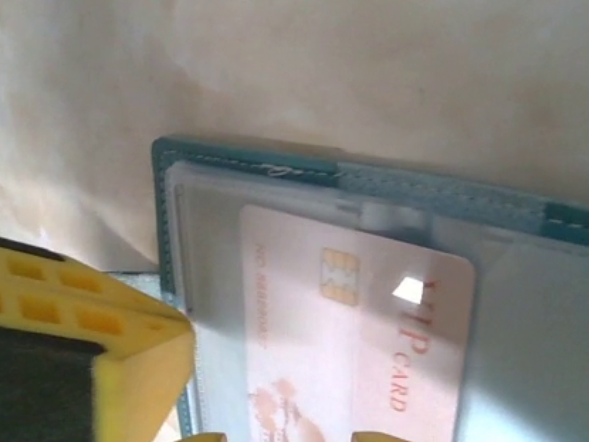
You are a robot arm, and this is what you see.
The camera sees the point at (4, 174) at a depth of 21 cm.
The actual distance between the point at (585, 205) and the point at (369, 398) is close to 6 cm.
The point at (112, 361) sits 10 cm from the camera.
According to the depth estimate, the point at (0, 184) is 21 cm from the camera.
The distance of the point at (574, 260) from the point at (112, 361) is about 8 cm.
